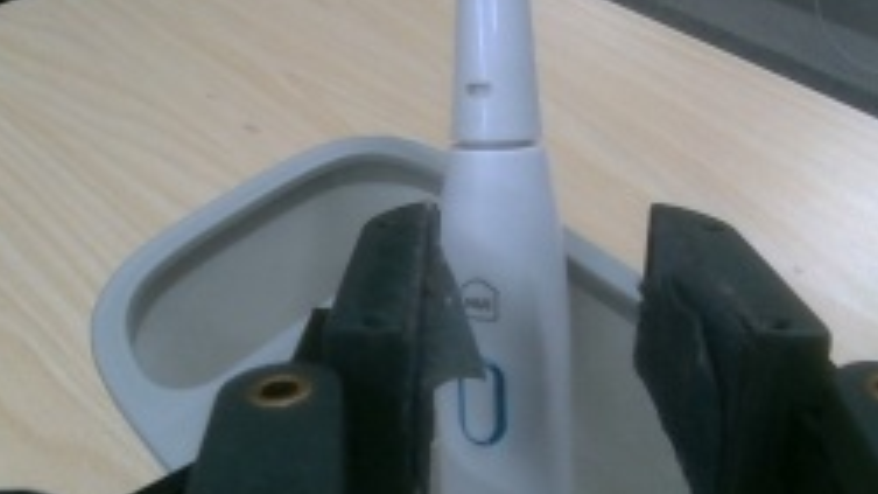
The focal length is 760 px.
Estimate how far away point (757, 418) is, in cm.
7.0
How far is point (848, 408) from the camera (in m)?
0.06
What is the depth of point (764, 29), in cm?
165.8
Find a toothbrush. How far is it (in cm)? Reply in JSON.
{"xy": [505, 411], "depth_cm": 11.0}
